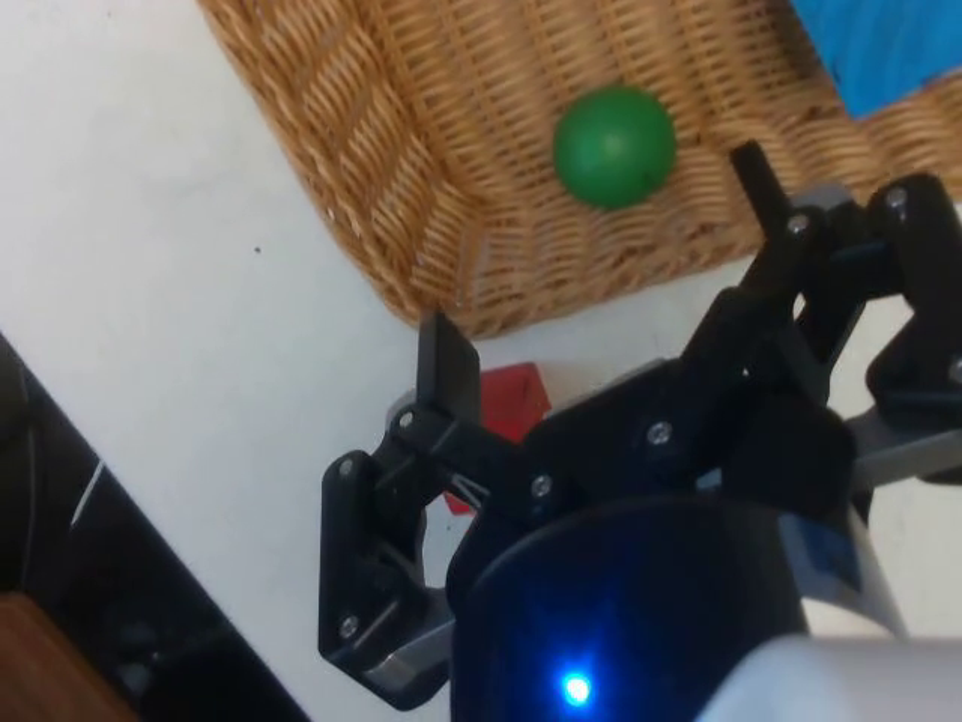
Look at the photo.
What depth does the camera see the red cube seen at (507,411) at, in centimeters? 41 centimeters
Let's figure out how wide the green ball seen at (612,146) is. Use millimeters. 43 millimeters
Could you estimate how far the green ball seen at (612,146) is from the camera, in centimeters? 32 centimeters
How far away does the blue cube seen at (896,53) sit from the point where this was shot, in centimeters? 27 centimeters
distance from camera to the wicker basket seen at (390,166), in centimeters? 35 centimeters
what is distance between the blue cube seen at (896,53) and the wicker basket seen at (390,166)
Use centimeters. 18 centimeters
